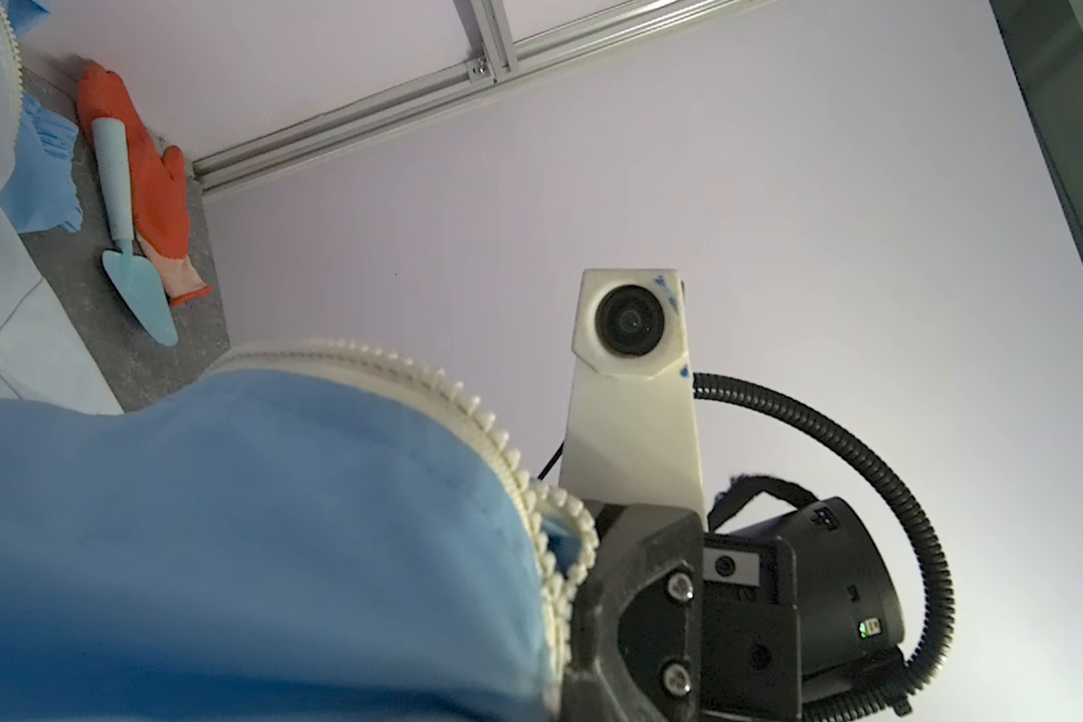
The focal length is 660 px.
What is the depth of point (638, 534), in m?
0.171
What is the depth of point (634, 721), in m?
0.147
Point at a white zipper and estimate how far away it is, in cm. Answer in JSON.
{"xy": [529, 494], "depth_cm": 11.1}
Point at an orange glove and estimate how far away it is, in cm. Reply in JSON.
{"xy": [156, 175], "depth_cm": 64.4}
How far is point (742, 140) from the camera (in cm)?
75.3
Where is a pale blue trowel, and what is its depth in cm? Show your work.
Location: (136, 281)
Opposite edges: (95, 120), (148, 333)
Size in pixels = √((148 - 95)² + (333 - 120)²) = 219 px
Real size ≈ 18.2 cm
Distance from the camera = focal length · real size / size in pixels = 660 · 18.2 / 219 = 54.8 cm
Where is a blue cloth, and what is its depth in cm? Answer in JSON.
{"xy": [38, 199], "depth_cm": 47.5}
